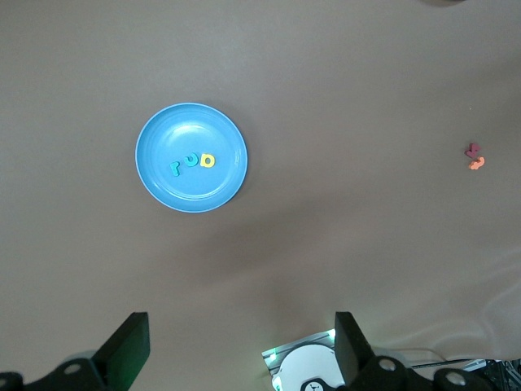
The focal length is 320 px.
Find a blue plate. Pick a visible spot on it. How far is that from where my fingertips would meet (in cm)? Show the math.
Where the fingertips would meet: at (243, 318), depth: about 16.4 cm
Blue plate: at (164, 183), depth: about 58.7 cm
Ahead = object depth - fingertip depth = 58.7 - 16.4 = 42.3 cm
Right of the fingertips: about -17.4 cm
Down from the fingertips: about -9.1 cm
Straight-line distance = sqrt(ahead^2 + right^2 + down^2) = sqrt(42.3^2 + (-17.4)^2 + (-9.1)^2) = 46.6 cm
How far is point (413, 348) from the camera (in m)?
0.75
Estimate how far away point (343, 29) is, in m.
0.55
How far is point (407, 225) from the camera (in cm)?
66.0
